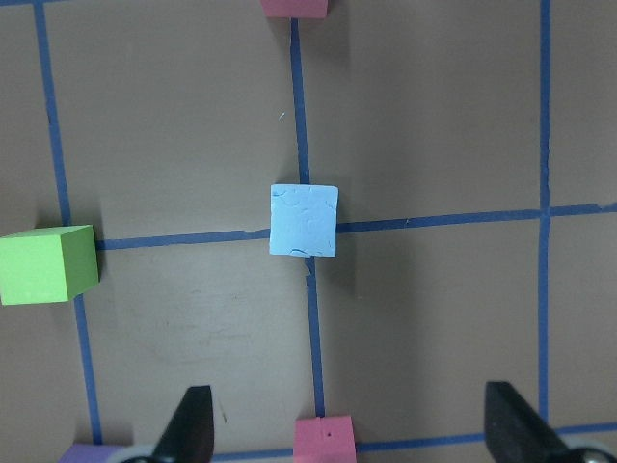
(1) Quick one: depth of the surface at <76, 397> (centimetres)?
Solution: ~47.4 centimetres
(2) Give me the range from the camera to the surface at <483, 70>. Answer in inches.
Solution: ~17.0 inches
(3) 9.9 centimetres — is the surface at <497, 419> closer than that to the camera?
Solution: no
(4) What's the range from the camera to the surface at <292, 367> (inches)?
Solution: ~18.6 inches
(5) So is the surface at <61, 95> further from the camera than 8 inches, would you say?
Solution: yes
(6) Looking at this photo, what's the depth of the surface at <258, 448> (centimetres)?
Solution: ~48.4 centimetres
